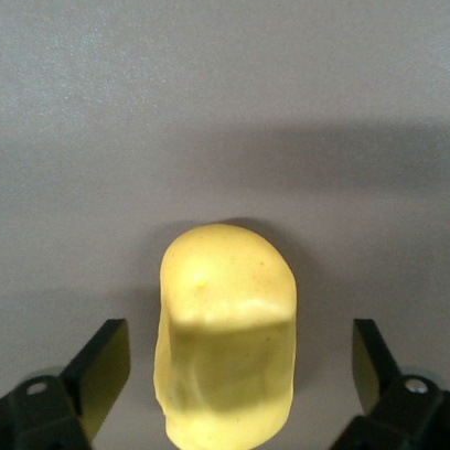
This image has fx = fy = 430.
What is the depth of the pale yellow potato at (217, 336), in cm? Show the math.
True size ≈ 5.2 cm
Opposite edges: (158, 335), (294, 339)
Size in pixels = sqrt((294 - 158)^2 + (339 - 335)^2) = 136 px
Distance from the camera = focal length * true size / size in pixels = 430 * 5.2 / 136 = 16.4 cm
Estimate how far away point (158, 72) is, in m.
0.173
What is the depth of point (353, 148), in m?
0.181
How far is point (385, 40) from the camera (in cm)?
17.4
